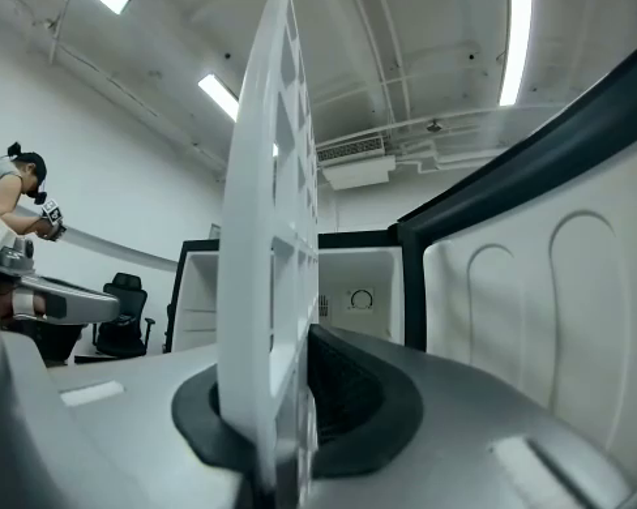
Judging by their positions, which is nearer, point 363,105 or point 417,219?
point 417,219

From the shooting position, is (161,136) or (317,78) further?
(161,136)

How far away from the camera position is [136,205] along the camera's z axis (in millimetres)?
1836

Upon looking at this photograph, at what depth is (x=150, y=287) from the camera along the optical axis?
2057 mm

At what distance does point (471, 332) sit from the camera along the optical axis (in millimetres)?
116

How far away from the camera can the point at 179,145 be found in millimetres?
2298

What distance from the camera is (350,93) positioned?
6.149 ft

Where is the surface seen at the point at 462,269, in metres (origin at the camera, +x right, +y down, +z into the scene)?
(0.107, 0.013, 0.131)

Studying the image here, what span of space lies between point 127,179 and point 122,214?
0.45 meters

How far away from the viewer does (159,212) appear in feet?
7.02

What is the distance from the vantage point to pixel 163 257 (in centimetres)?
221.3

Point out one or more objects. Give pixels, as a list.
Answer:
- shelf [269, 230]

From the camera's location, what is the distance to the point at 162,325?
2.15 meters

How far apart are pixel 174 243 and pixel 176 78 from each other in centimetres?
213.2

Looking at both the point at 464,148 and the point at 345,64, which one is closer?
the point at 345,64

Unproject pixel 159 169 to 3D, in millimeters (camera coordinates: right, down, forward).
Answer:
(-2173, -1134, 2074)

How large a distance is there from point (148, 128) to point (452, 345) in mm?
3426

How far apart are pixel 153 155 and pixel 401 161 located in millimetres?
3366
